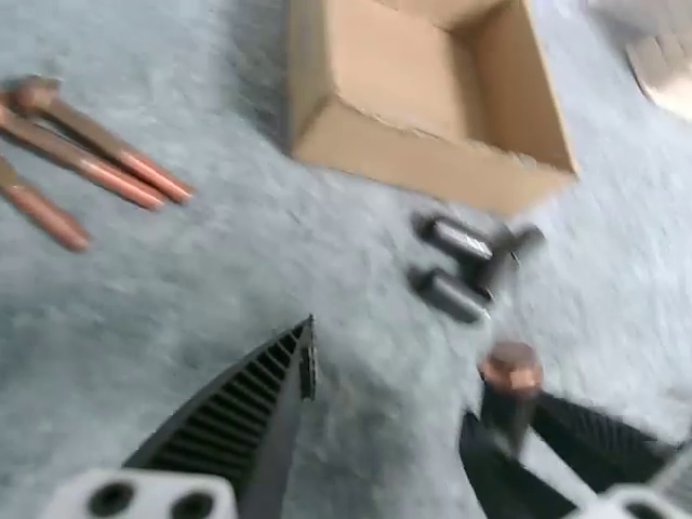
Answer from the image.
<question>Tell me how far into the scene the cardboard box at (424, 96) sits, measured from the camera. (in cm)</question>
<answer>Somewhere near 32.3 cm.</answer>
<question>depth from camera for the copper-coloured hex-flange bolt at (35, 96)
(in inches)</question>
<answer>Approximately 7.5 in.</answer>
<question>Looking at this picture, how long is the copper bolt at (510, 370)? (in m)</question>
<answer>Best guess, 0.037 m.</answer>
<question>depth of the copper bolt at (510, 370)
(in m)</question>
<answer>Looks like 0.154 m.</answer>
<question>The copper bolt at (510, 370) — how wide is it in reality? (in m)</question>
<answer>The copper bolt at (510, 370): about 0.017 m.</answer>
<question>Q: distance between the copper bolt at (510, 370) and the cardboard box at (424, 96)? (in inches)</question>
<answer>They're about 8.7 in apart.</answer>
